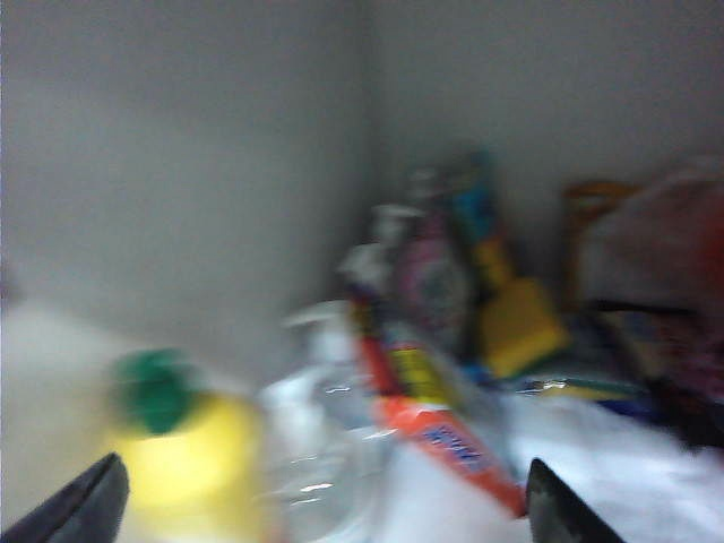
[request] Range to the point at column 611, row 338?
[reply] 0.452 meters
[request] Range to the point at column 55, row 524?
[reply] 0.076 meters
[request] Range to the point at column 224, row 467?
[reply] 0.196 meters
